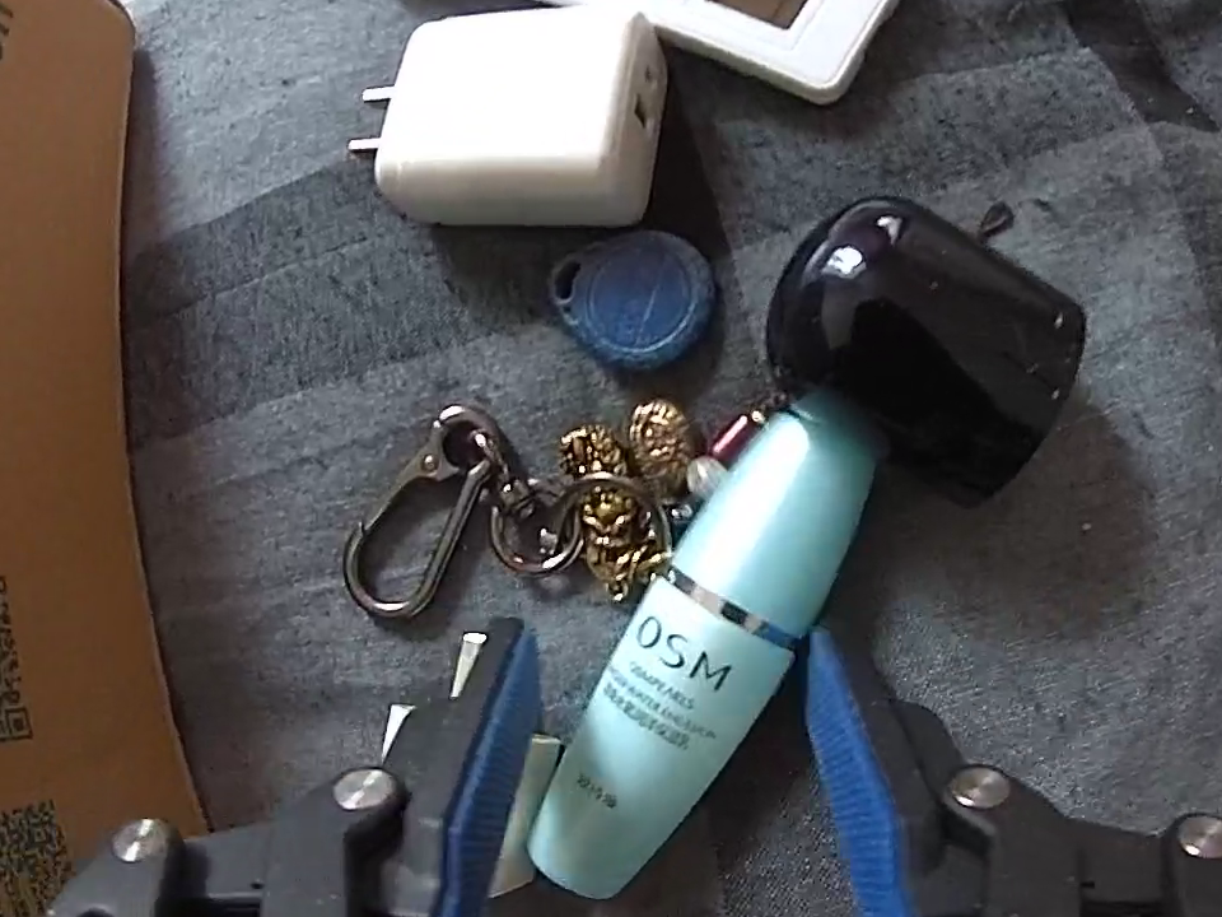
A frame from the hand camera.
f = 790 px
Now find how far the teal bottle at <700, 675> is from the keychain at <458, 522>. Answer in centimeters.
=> 5.7 cm
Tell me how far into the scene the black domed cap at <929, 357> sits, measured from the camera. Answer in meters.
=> 0.103 m
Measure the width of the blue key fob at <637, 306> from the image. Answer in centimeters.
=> 2.8 cm
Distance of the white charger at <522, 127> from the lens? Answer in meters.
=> 0.132 m
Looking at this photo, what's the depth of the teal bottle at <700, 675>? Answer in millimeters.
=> 115 mm
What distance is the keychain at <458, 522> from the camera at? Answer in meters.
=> 0.144 m
